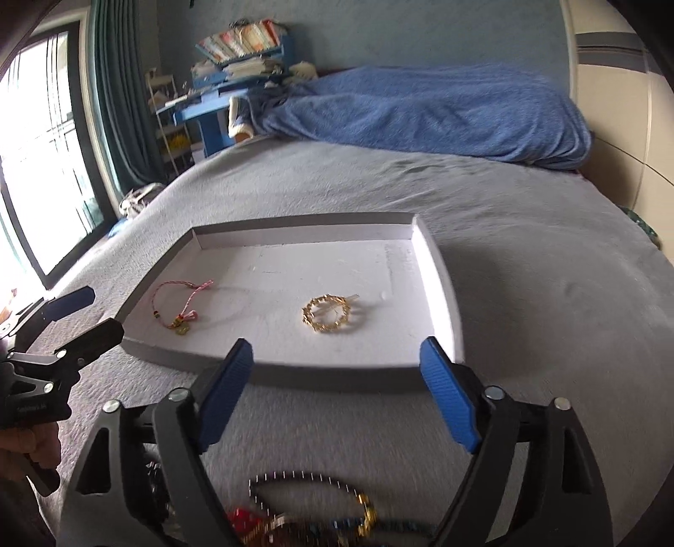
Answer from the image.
The real width of the round gold hair clip is roughly four centimetres.
From the camera's viewpoint, the closer of the blue blanket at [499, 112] and the round gold hair clip is the round gold hair clip.
